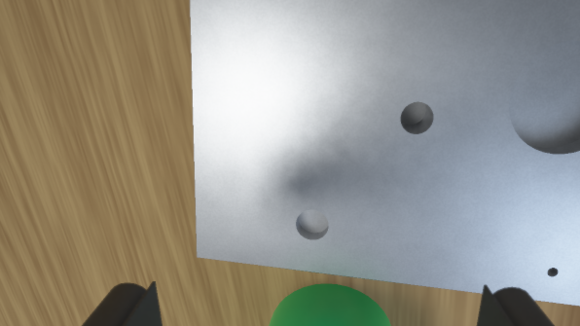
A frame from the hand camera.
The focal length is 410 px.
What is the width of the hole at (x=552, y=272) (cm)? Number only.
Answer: 0.4
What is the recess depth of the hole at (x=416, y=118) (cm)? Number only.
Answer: 2.1
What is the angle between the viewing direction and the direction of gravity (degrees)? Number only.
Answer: 18
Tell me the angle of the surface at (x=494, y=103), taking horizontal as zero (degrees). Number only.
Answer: 0
